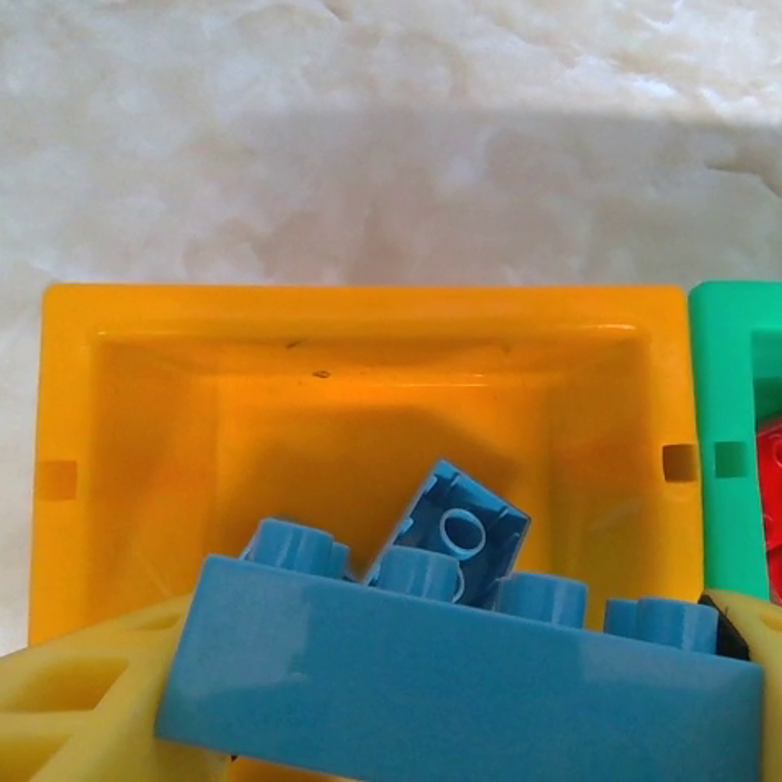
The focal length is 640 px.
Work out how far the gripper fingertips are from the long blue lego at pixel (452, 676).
I estimate 21 millimetres.
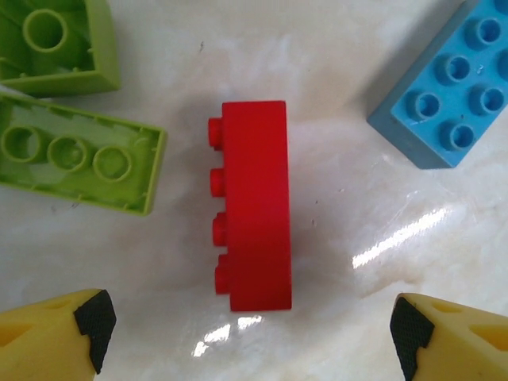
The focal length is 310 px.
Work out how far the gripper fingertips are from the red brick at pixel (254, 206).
I estimate 30 millimetres.
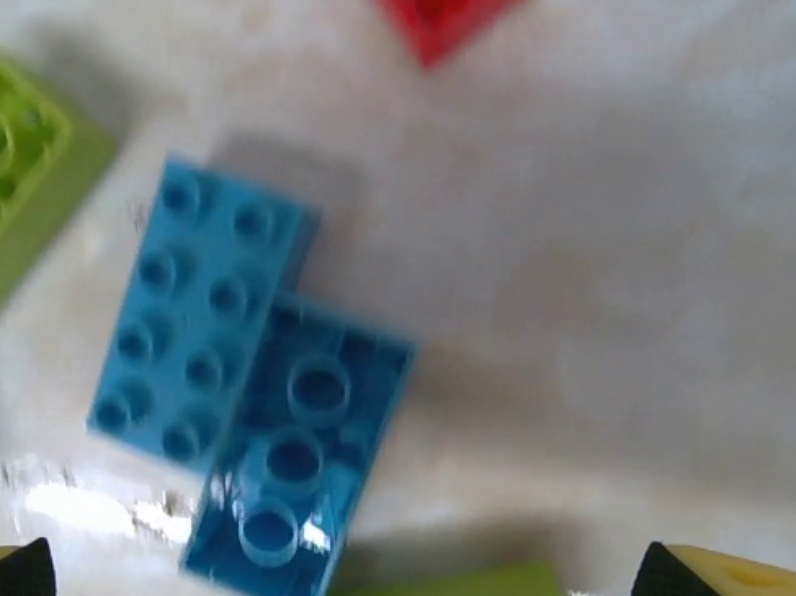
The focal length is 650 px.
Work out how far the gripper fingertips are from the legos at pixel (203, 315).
I estimate 65 millimetres.
